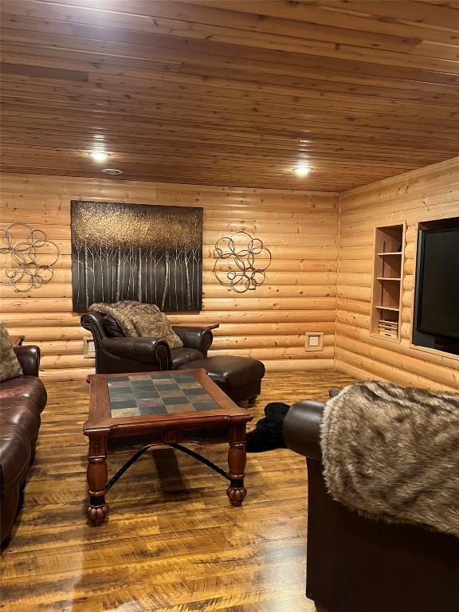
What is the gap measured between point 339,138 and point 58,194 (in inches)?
128

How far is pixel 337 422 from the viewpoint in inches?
58.5

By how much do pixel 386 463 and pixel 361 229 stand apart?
456 cm

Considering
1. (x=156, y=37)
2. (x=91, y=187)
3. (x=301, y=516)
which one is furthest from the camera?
(x=91, y=187)

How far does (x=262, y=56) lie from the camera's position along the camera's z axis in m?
2.21

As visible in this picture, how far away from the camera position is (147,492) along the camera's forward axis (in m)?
2.73

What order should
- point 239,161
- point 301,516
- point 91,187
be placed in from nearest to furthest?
point 301,516, point 239,161, point 91,187

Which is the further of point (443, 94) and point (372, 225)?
point (372, 225)

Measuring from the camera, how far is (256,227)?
587 cm

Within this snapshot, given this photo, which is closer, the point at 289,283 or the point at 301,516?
the point at 301,516

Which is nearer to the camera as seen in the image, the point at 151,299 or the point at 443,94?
the point at 443,94

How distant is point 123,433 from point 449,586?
5.15 ft

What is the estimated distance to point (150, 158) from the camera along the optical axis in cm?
439

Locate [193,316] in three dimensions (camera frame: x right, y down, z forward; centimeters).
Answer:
(-45, 13, 577)

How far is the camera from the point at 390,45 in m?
2.08

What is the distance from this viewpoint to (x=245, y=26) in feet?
6.37

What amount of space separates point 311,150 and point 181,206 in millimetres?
2075

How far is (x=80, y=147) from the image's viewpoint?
13.1 feet

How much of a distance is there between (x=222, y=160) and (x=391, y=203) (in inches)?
75.8

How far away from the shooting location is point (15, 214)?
517 centimetres

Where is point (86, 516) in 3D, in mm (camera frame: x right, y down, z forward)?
(-754, 1112, 2457)

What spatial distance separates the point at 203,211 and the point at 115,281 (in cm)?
136

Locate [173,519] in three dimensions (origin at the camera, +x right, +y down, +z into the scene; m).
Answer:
(-0.30, 1.12, 2.46)
